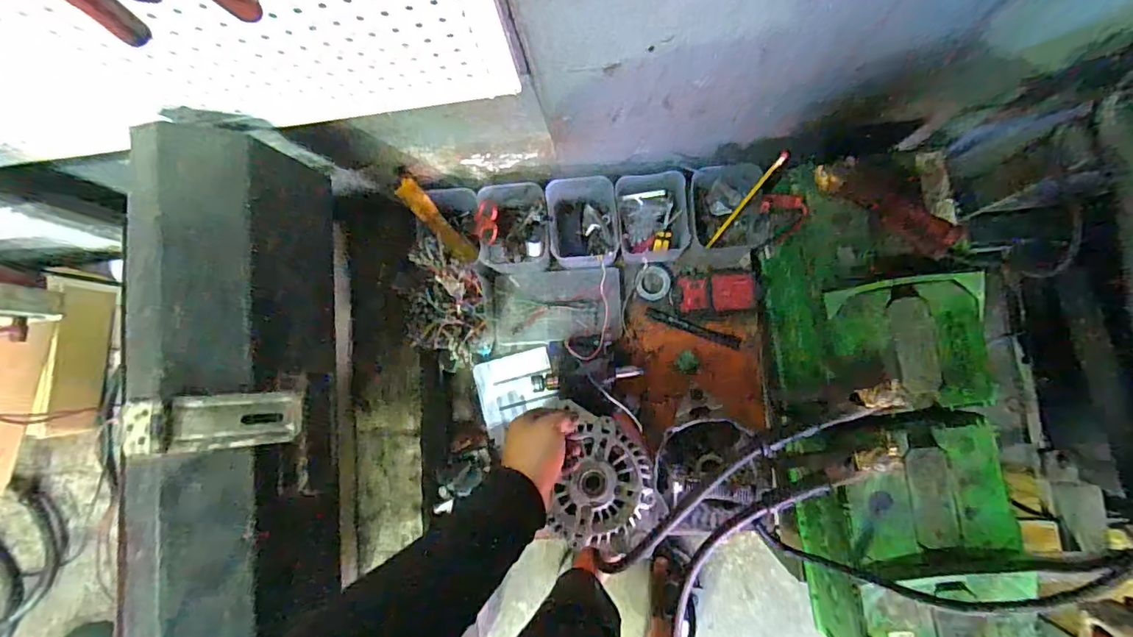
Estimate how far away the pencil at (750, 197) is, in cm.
65.4
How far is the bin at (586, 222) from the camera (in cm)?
70.3
